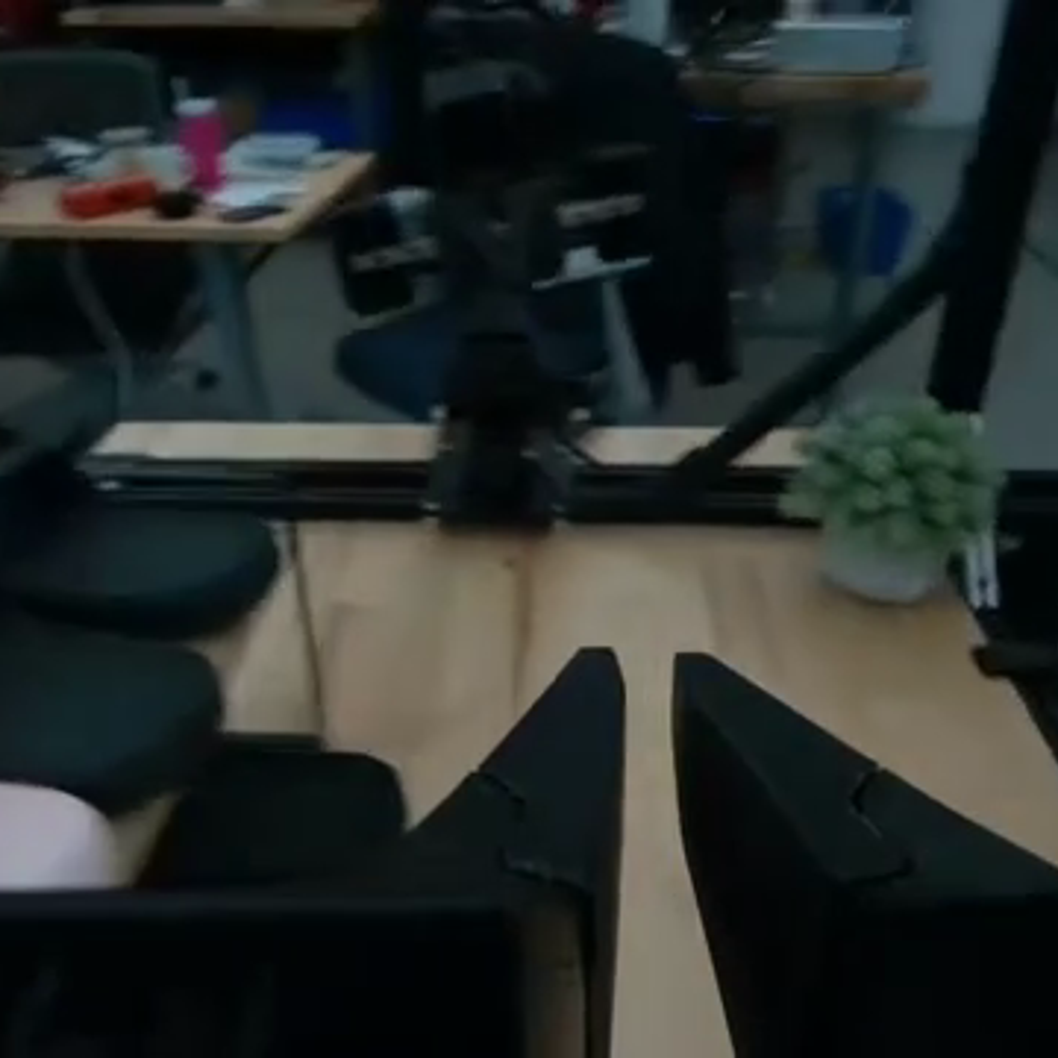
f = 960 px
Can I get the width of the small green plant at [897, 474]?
Around 14.2 cm
